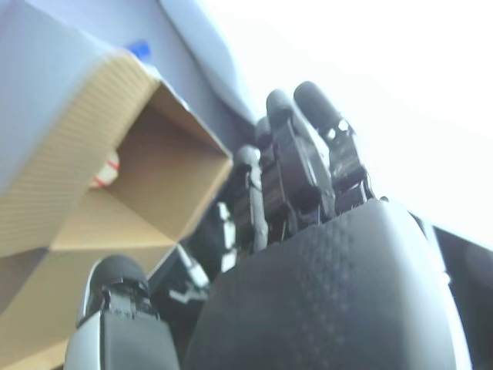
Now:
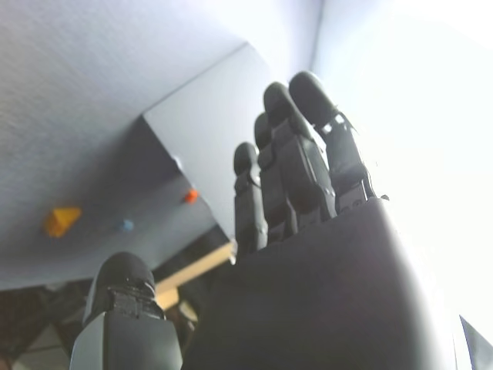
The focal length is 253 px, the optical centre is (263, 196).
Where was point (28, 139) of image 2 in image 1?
out of view
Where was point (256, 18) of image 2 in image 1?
out of view
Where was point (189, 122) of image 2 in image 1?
out of view
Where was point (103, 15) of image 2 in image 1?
out of view
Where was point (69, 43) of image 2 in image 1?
out of view
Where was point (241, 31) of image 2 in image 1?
out of view
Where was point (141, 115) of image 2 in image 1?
out of view
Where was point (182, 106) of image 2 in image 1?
out of view
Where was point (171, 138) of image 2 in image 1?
out of view
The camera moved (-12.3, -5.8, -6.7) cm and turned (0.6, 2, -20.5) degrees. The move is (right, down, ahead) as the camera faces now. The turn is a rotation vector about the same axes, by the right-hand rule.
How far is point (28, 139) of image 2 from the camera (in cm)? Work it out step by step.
In image 1: out of view, so can't triangulate
Depth by eye: about 21.5 cm
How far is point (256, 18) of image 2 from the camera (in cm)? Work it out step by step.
In image 1: out of view, so can't triangulate
Depth by eye: about 26.2 cm
